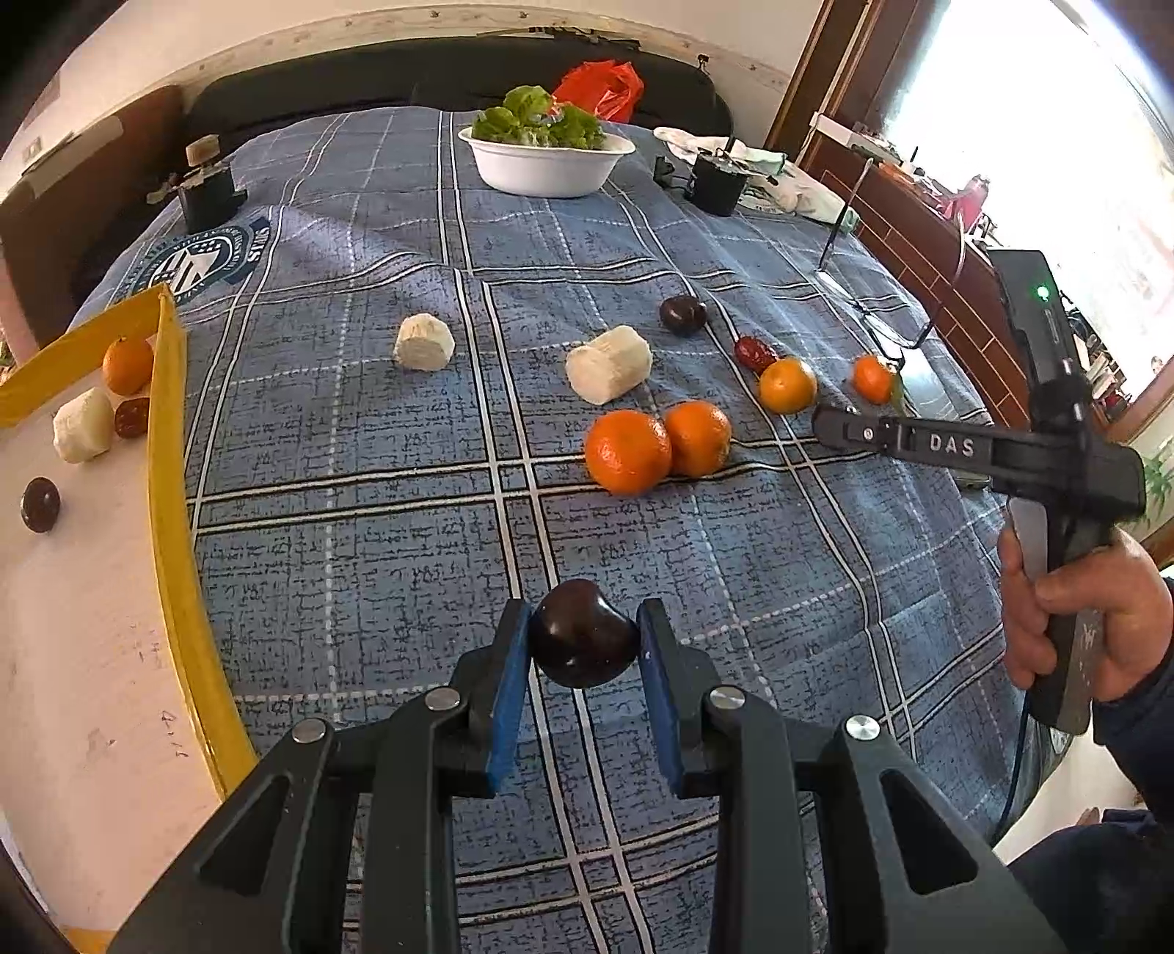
To move the brown-red date at (752,352) onto the spot where the orange at (625,448) is, which way and how far in camera left/right, up/down and forward/back? Answer: 8.6 centimetres left, 6.8 centimetres down, 7.6 centimetres back.
Does the orange at (625,448) measure over 2 centimetres across? Answer: Yes.
